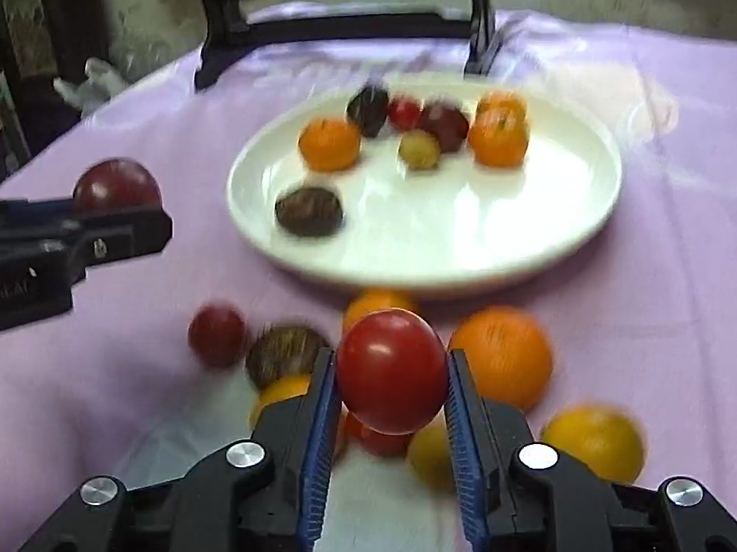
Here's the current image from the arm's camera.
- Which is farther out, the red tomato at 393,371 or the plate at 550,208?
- the plate
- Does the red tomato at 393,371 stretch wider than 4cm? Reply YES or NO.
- NO
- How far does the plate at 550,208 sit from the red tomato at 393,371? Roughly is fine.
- 22cm
